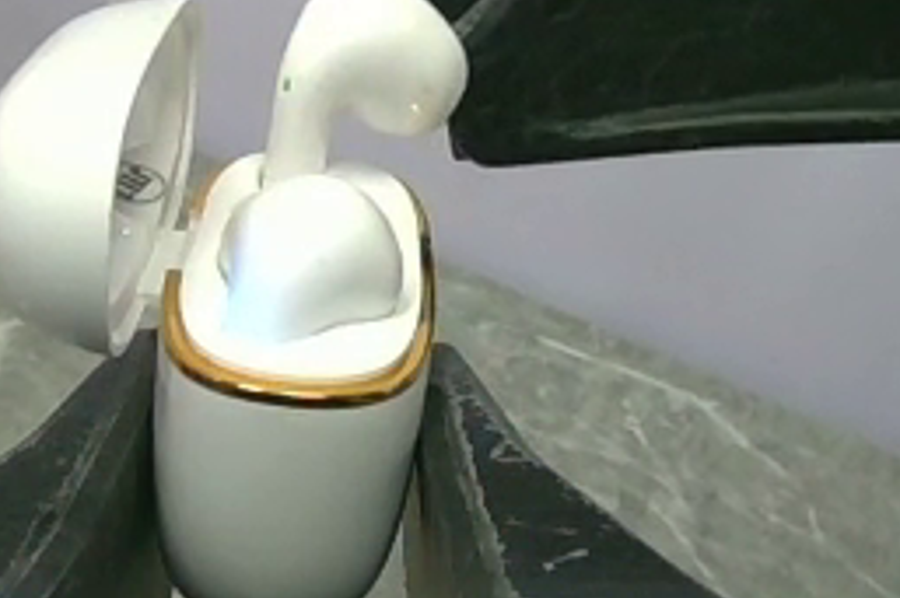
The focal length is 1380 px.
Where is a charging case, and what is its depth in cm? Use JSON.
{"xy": [278, 442], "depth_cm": 10.4}
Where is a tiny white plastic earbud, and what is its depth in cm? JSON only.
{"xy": [309, 250], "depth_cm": 10.9}
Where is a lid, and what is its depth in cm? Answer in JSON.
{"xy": [85, 138], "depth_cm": 11.6}
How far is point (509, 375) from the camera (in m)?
0.72
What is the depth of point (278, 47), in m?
0.91
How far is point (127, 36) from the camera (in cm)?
12.7
